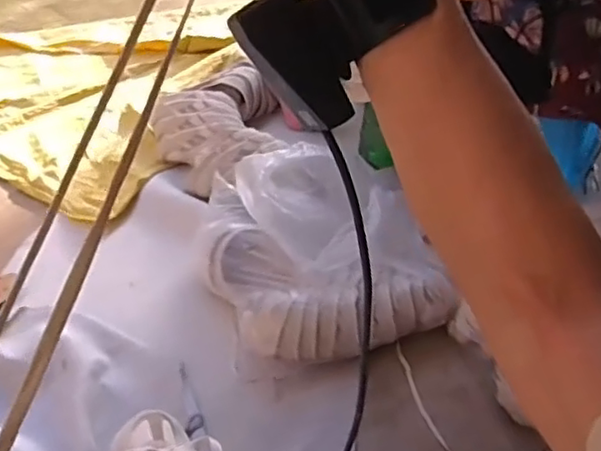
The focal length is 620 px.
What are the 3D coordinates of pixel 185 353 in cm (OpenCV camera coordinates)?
(-20.9, 23.5, 112.5)

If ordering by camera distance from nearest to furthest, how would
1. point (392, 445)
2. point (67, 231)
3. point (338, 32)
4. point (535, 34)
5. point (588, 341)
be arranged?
point (588, 341), point (338, 32), point (392, 445), point (535, 34), point (67, 231)

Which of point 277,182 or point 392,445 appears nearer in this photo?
point 392,445

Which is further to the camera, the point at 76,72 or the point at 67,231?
the point at 76,72

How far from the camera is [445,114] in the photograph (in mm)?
281

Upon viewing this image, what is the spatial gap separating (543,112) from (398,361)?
0.588 metres

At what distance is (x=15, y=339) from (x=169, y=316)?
0.887 feet

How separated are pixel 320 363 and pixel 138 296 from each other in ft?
1.268

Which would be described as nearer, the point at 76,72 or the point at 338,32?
the point at 338,32

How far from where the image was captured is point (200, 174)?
144.1 cm

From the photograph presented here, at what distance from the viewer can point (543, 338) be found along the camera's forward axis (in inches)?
10.73

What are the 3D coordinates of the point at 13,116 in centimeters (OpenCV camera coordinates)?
(-81.5, -30.8, 179.1)

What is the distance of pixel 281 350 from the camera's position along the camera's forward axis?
109.3cm

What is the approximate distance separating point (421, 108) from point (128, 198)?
123.9 centimetres

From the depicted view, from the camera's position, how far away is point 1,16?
257.2cm

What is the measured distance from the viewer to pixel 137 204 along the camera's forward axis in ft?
4.772

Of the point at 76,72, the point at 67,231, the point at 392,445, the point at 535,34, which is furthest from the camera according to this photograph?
the point at 76,72

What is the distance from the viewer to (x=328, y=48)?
301 millimetres

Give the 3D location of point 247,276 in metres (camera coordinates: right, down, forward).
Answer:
(-0.100, 0.098, 1.172)

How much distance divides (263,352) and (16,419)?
811 mm

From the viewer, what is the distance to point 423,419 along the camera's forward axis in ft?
3.465

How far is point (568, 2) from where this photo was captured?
115.1 centimetres

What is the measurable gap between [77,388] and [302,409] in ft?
1.227
